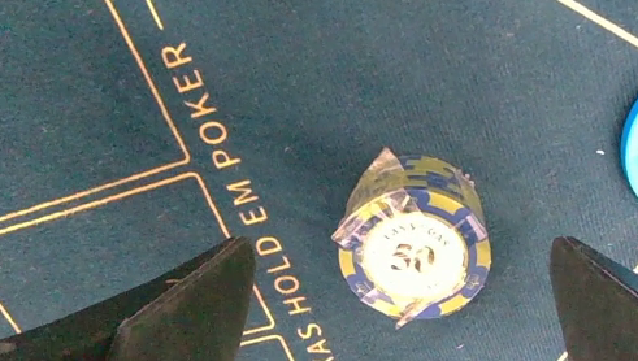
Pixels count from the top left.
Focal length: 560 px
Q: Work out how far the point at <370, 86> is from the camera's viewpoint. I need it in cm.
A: 15.1 cm
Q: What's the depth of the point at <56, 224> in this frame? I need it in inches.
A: 7.5 in
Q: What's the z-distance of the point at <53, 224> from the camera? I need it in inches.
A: 7.5 in
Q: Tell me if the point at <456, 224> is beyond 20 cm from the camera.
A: no
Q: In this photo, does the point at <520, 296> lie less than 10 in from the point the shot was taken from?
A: yes
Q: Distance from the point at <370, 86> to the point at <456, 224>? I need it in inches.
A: 1.8 in
